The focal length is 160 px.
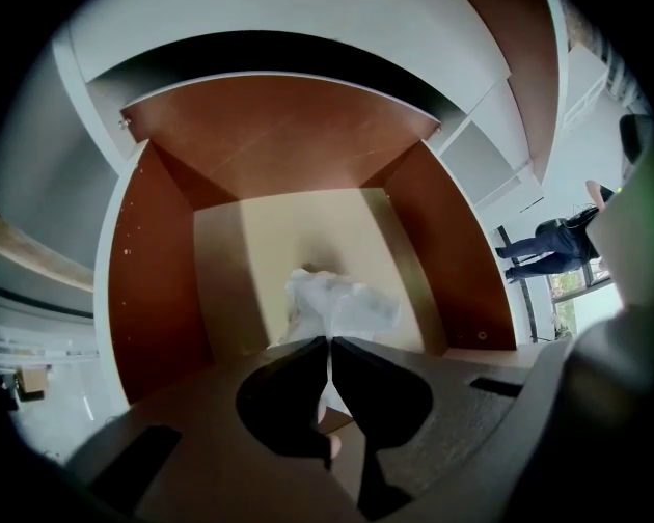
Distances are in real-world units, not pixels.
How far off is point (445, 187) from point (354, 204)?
119 mm

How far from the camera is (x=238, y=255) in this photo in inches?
5.92

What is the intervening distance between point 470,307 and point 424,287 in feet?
0.22

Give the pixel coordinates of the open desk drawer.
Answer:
[160, 277]

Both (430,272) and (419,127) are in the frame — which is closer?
(419,127)

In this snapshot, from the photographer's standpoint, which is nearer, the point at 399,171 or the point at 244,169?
the point at 244,169

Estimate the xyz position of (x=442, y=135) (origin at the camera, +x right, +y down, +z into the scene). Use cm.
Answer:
(14.3, -15.7, 13.6)

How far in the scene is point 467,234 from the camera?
5.49 inches

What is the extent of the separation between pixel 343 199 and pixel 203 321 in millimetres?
219

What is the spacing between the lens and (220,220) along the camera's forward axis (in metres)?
0.15

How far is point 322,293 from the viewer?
0.12 meters

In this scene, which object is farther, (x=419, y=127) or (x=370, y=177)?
(x=370, y=177)

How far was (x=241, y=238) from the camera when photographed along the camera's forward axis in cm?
15.7

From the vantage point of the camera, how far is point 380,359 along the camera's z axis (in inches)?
2.69

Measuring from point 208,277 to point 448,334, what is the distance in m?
0.31

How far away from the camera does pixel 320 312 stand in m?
0.11

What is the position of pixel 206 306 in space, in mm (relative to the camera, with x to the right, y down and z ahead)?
(-117, 44, 127)

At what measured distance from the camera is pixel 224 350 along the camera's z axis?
121 mm
